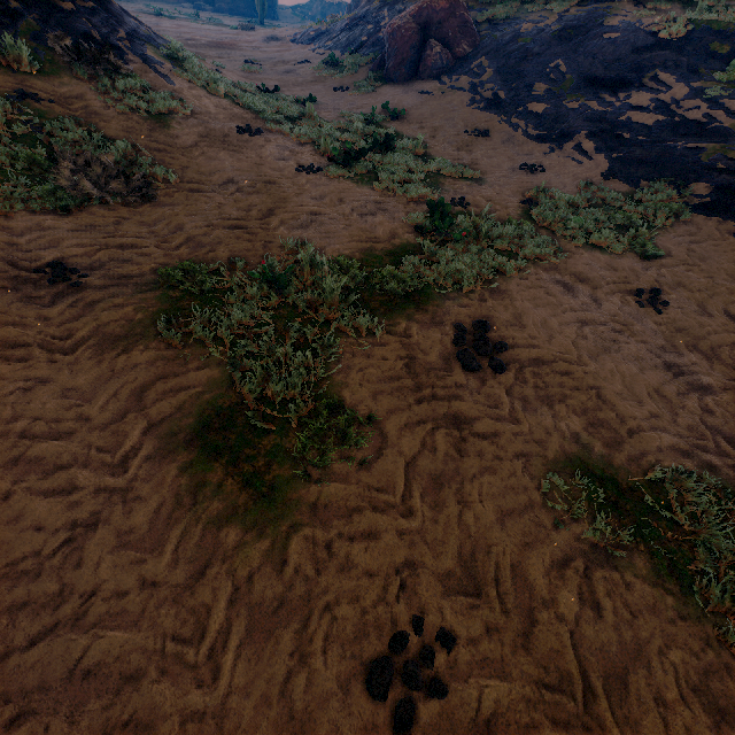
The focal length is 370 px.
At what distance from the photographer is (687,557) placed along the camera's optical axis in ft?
8.54

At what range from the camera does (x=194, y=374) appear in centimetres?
319

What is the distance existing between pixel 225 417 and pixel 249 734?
1887 millimetres

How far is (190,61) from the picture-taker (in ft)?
34.2

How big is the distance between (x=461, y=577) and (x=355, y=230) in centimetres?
497

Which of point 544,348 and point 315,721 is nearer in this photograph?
point 315,721

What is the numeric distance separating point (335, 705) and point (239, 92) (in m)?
13.3

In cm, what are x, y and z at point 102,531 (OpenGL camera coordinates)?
(-160, -99, -221)

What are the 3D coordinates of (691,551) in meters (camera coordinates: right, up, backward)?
(2.34, -1.33, -2.65)

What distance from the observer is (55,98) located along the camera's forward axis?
6312 mm

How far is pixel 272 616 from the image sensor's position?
204cm

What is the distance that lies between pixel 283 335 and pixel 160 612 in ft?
7.88

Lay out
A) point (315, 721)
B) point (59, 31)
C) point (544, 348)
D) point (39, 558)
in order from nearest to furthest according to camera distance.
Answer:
point (315, 721)
point (39, 558)
point (544, 348)
point (59, 31)

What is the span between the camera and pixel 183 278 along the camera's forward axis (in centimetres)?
411

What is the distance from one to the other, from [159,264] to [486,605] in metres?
4.67

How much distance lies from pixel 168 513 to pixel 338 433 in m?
1.25

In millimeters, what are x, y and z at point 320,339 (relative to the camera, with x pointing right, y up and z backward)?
(-473, 286, -3740)

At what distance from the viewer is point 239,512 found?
2.40m

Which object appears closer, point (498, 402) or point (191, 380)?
point (191, 380)

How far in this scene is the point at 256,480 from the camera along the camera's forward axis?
256 cm

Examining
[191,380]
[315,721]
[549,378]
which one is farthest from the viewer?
[549,378]

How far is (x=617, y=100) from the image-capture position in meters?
10.3

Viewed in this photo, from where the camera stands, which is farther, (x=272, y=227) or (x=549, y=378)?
(x=272, y=227)
